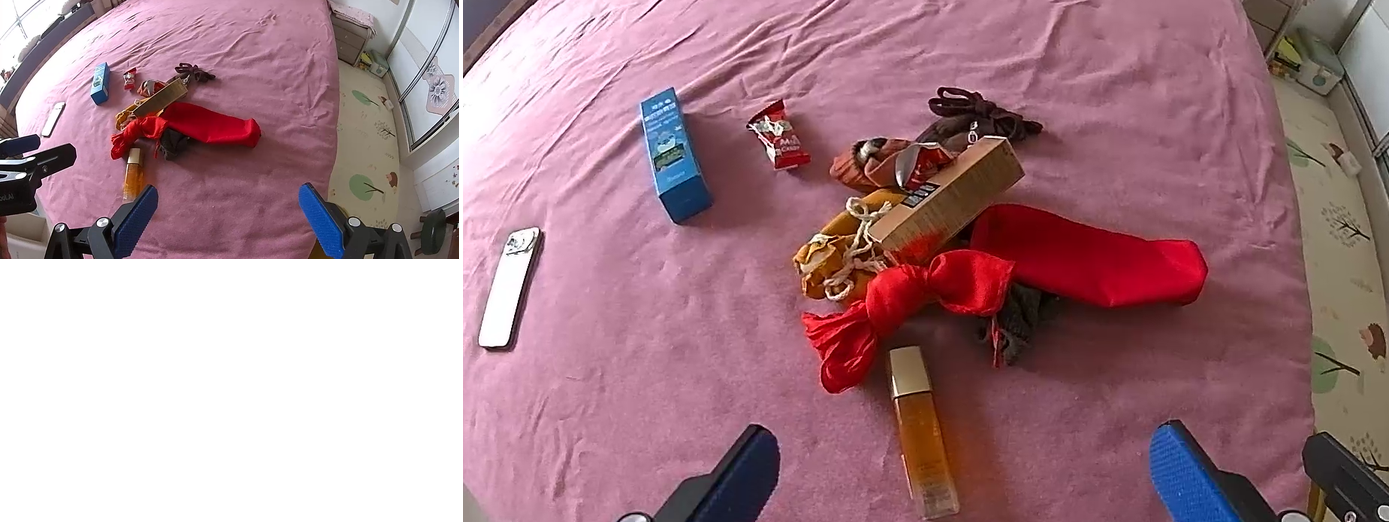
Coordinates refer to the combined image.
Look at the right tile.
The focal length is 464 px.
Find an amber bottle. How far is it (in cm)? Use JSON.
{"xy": [924, 442], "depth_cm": 29.6}
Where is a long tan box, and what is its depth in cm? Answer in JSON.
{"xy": [948, 206], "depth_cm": 32.9}
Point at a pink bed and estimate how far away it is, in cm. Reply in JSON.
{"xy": [1037, 21], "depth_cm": 53.8}
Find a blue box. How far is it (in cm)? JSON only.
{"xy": [673, 153], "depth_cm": 36.9}
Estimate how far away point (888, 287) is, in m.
0.304
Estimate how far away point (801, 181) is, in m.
0.411
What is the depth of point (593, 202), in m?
0.394
